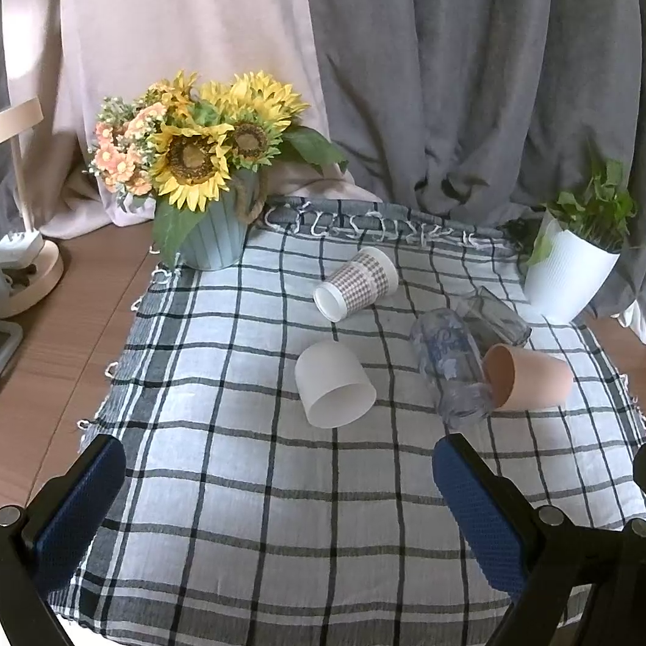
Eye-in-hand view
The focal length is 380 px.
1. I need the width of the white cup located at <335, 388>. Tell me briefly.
Best guess: 6.3cm.
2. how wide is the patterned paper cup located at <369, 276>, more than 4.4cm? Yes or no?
Yes.
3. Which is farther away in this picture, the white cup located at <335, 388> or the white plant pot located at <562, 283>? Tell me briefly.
the white plant pot
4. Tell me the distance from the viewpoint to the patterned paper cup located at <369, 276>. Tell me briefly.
Somewhere near 44.4cm.
